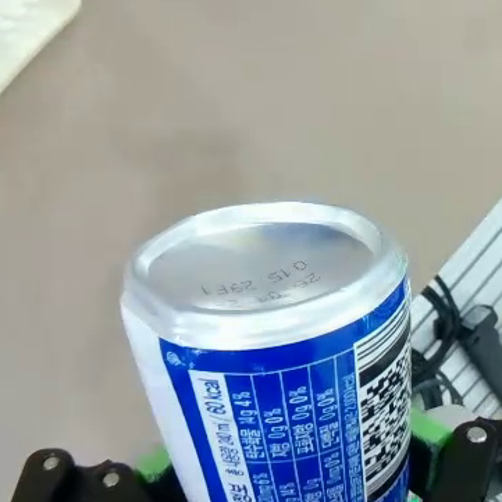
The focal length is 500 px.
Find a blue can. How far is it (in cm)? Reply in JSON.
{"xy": [281, 378], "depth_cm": 8.1}
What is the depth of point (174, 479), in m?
0.10
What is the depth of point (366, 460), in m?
0.09
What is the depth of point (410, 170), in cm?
38.1
